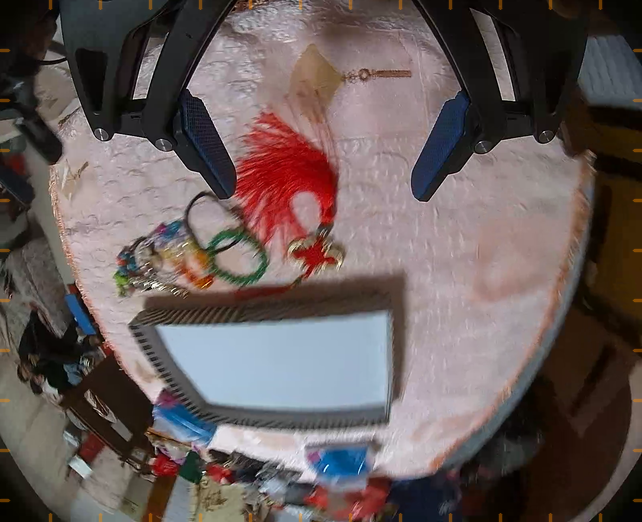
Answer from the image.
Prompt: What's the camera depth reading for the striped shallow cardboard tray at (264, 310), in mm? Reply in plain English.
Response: 239 mm, roughly.

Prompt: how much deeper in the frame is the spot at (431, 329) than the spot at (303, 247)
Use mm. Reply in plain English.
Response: By about 35 mm.

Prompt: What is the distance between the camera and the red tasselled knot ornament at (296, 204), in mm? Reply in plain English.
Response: I'd say 211 mm.

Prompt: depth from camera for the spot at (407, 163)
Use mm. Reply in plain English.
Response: Depth: 191 mm.

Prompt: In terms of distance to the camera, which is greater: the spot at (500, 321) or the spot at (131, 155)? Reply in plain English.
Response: It would be the spot at (500, 321).

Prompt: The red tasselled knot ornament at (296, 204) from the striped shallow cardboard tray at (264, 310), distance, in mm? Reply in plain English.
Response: roughly 109 mm

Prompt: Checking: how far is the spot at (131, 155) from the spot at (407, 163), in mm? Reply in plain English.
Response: Close to 285 mm.

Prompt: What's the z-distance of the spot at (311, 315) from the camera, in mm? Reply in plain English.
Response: It's roughly 220 mm from the lens.

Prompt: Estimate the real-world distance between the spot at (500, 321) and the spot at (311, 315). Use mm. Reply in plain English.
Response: Close to 245 mm.

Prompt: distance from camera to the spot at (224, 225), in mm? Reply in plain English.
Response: About 222 mm.

